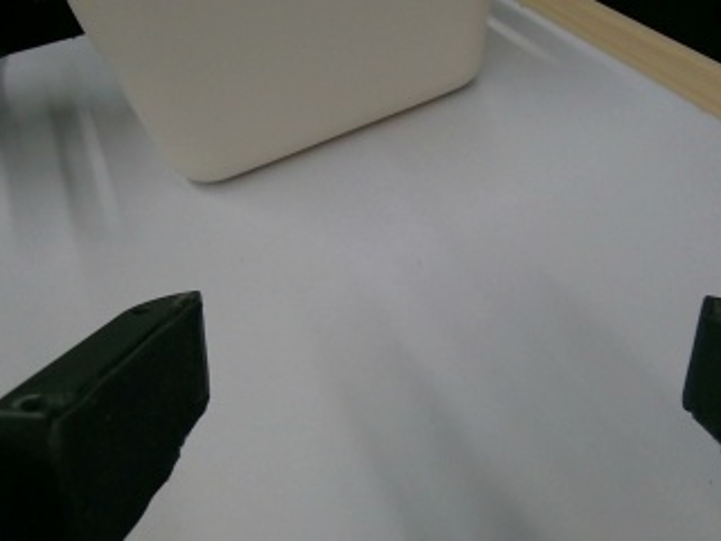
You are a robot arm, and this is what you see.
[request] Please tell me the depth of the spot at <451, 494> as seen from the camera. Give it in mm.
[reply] 201 millimetres
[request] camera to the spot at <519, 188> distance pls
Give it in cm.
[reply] 30.5 centimetres
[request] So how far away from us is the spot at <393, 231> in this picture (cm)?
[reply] 29.5 centimetres
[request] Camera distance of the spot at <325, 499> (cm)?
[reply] 20.7 centimetres
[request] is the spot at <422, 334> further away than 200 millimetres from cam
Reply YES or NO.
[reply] YES
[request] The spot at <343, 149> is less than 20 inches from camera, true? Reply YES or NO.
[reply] YES
